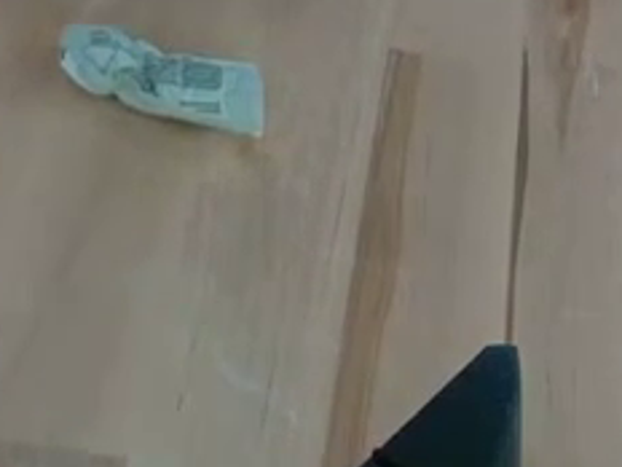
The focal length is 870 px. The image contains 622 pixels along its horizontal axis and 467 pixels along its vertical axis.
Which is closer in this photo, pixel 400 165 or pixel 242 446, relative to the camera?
pixel 242 446

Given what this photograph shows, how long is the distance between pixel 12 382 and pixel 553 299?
0.136 m

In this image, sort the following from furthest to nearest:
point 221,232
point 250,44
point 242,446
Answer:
1. point 250,44
2. point 221,232
3. point 242,446

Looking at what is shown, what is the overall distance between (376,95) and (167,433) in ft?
0.373

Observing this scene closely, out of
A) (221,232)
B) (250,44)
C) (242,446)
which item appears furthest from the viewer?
(250,44)

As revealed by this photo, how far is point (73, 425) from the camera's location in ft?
0.702

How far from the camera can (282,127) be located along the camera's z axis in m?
0.257

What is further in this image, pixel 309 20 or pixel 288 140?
pixel 309 20

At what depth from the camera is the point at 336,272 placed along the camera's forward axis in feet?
0.778

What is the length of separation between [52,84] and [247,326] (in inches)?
3.39

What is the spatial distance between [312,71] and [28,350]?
0.358ft

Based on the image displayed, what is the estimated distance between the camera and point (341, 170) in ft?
0.827

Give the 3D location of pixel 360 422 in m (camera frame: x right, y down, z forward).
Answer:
(0.013, 0.047, 0.219)

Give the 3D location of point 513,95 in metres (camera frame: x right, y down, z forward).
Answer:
(0.064, -0.044, 0.270)

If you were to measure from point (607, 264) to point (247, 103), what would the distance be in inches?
4.39

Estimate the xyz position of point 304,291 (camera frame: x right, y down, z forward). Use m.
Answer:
(-0.001, 0.015, 0.234)

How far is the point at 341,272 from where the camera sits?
23.7 cm

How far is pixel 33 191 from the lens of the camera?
0.240m

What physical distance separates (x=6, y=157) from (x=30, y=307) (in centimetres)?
4.2

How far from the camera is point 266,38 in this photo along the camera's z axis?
0.270 m

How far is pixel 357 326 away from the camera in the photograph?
231 mm

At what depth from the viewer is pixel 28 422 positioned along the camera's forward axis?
21.4 cm

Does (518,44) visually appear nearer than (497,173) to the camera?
No
